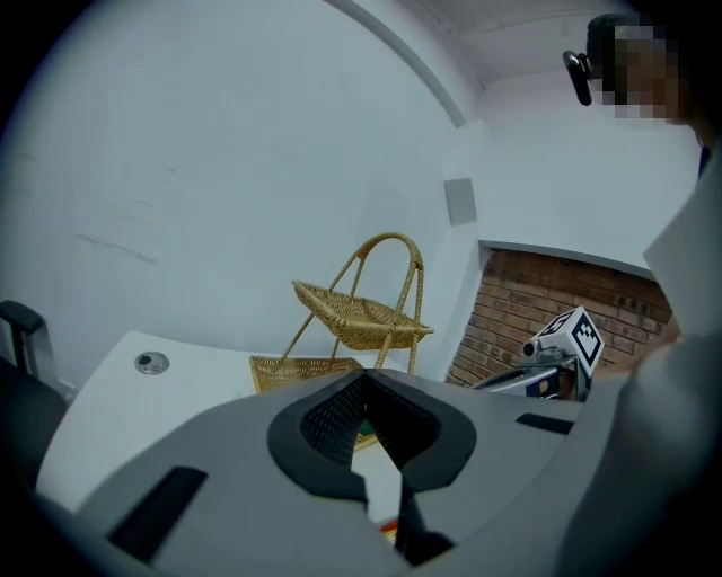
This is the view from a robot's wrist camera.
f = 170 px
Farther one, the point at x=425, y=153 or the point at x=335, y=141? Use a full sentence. Of the point at x=425, y=153 and the point at x=335, y=141, the one sitting further away is the point at x=425, y=153.
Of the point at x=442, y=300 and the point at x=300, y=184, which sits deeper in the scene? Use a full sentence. Of the point at x=442, y=300 and the point at x=300, y=184, the one sitting further away is the point at x=442, y=300.
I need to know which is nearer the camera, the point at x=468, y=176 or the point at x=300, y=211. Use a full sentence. Comparing how far the point at x=468, y=176 and the point at x=300, y=211 are from the camera, the nearer is the point at x=300, y=211.
